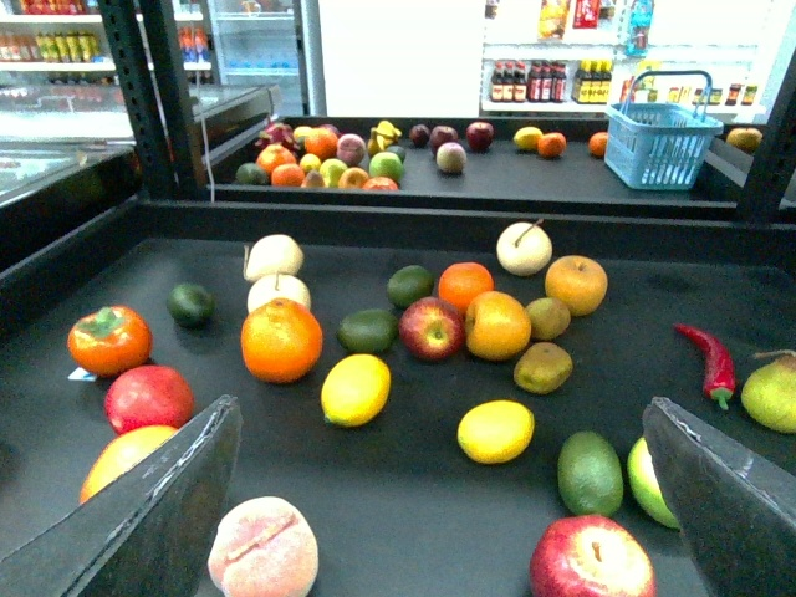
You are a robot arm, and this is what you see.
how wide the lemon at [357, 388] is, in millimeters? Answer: About 81 mm across.
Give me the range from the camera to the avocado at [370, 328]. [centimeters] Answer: Estimated at 68.4 cm.
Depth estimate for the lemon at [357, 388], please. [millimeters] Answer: Around 569 mm.
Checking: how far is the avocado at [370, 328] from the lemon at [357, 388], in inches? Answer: My estimate is 5.2 in.
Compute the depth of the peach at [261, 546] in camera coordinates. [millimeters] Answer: It's about 362 mm away.
